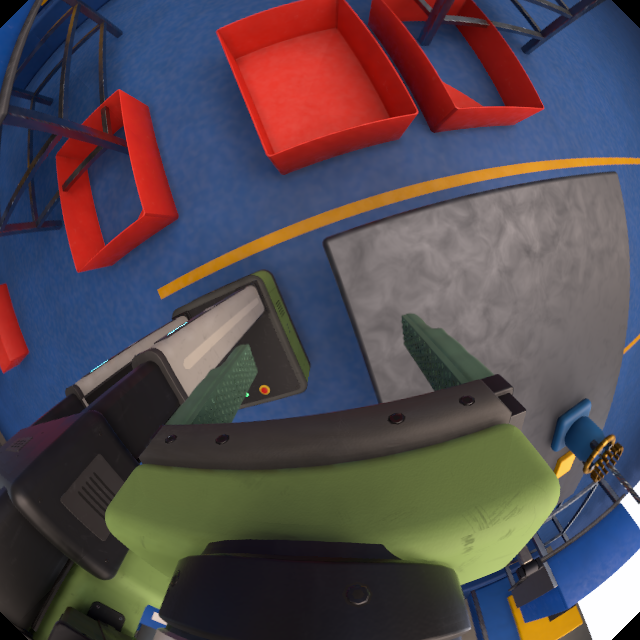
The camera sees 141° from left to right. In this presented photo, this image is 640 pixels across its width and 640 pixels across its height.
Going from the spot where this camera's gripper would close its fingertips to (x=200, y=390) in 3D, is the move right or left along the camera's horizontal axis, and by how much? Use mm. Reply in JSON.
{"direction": "left", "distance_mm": 68}

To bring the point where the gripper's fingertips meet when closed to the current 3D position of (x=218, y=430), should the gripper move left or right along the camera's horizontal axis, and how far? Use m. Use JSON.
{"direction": "left", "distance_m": 0.037}

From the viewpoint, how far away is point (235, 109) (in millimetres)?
989

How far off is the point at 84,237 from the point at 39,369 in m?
1.982

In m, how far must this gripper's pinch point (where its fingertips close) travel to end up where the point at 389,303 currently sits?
0.303

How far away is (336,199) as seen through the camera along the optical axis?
1.132 m

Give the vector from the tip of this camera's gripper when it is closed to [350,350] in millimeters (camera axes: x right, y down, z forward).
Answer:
(155, 142, 1169)

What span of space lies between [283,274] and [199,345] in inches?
31.24

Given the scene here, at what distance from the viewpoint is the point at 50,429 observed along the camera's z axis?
0.619 ft

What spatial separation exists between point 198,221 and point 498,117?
164.5 cm

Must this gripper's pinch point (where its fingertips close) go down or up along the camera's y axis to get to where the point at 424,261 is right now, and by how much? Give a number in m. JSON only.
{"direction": "up", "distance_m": 0.123}

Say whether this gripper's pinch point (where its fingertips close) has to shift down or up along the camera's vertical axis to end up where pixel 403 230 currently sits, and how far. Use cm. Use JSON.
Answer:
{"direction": "up", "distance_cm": 17.3}

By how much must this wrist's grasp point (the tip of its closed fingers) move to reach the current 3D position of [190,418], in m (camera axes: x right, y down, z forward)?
(-0.063, 0.026, -0.084)

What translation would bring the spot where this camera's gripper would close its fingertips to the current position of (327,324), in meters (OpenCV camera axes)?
(0.033, 0.005, 1.131)

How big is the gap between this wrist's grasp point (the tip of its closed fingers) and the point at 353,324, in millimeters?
297

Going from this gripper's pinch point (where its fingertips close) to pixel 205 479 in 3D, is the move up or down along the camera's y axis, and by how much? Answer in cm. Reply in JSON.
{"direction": "down", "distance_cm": 2.1}

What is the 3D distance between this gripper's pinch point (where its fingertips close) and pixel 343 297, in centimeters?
28.6

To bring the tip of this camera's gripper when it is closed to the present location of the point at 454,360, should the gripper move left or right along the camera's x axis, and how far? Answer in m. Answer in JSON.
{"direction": "right", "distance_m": 0.053}

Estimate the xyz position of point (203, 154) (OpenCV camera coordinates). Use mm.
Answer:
(-603, -856, 1067)

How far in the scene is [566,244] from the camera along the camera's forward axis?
0.396 metres
